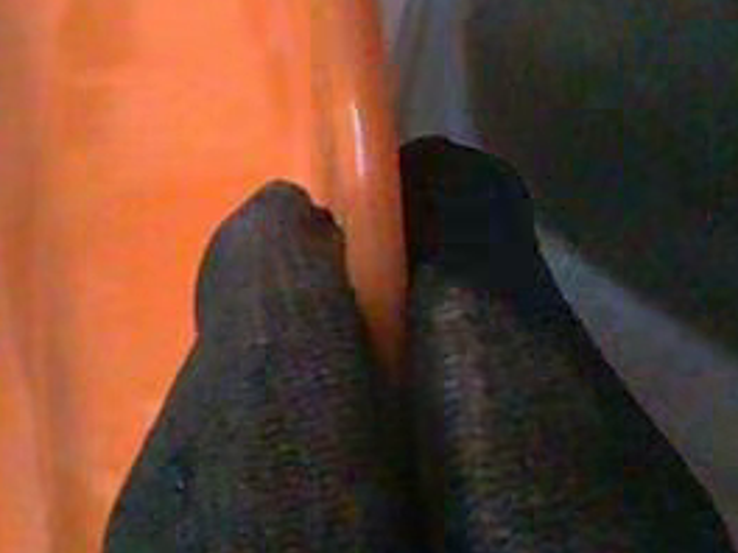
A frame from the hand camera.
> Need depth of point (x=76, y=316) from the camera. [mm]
I'd say 222 mm.
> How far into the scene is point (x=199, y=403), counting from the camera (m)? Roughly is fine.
That's 0.07 m.
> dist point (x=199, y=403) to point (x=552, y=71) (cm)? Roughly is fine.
Around 33 cm.
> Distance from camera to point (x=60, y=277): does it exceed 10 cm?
yes
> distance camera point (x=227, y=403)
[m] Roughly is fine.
Approximately 0.07 m.
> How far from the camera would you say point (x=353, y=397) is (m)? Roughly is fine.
The depth is 0.07 m.
